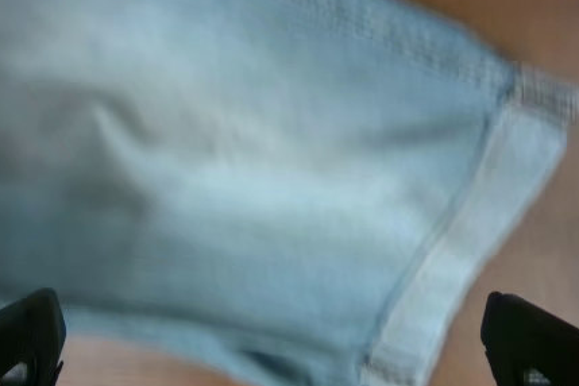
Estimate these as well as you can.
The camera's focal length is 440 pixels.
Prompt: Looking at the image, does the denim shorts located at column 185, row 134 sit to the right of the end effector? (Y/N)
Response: N.

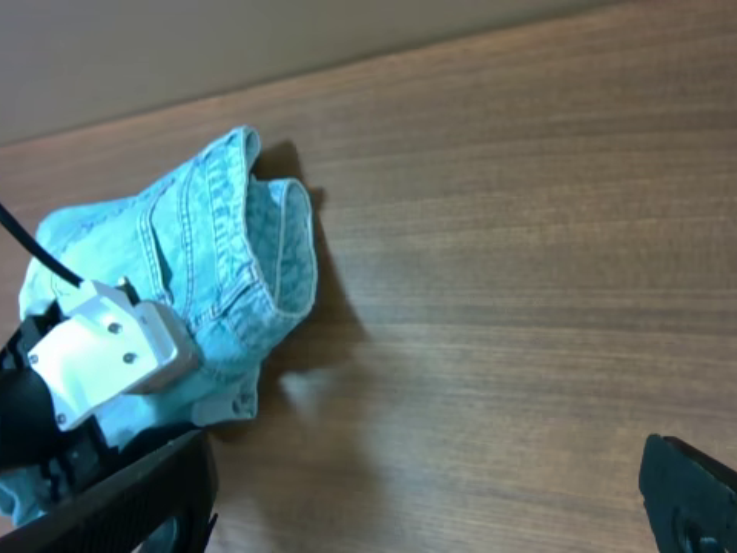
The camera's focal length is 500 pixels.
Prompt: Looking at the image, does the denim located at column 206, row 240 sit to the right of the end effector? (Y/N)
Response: N.

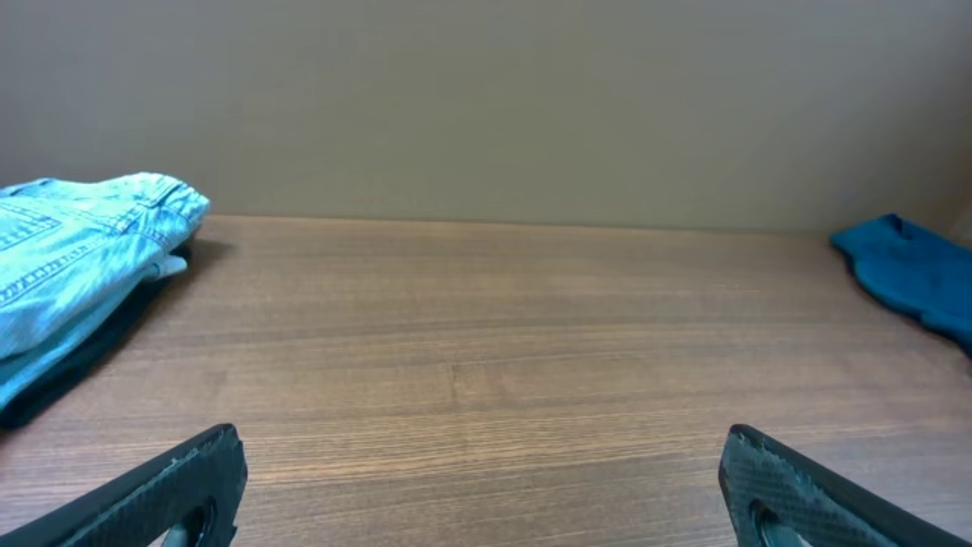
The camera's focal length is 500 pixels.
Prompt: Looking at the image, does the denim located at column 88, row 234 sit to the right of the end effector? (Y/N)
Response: N.

